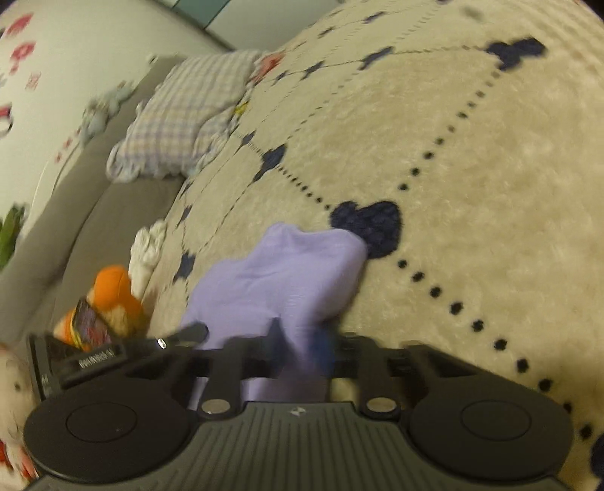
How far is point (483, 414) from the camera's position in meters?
0.046

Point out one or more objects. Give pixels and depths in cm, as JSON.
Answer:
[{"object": "blanket", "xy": [472, 170], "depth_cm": 13.6}, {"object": "plaid pillow", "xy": [189, 110], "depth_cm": 73.7}, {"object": "orange plush toy", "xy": [113, 287], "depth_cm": 37.8}]

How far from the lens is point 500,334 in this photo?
0.092 metres

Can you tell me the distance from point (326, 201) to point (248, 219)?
120 millimetres

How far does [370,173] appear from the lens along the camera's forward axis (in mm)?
200

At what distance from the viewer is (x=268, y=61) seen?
87.6 centimetres

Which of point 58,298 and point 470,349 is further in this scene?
point 58,298

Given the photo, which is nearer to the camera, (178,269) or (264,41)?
(178,269)

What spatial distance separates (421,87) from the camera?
202 millimetres

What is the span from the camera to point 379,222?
17.4cm

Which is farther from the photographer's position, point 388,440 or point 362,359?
point 362,359

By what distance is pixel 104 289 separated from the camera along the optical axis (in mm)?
373

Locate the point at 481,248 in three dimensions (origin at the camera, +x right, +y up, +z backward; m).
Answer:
(0.089, 0.004, -0.116)

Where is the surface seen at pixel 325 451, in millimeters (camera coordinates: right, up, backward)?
(5, -37, -44)

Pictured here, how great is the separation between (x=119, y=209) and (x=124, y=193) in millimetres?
56

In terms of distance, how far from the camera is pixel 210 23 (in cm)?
131.1

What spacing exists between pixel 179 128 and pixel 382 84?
26.93 inches

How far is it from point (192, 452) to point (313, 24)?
54.11 inches
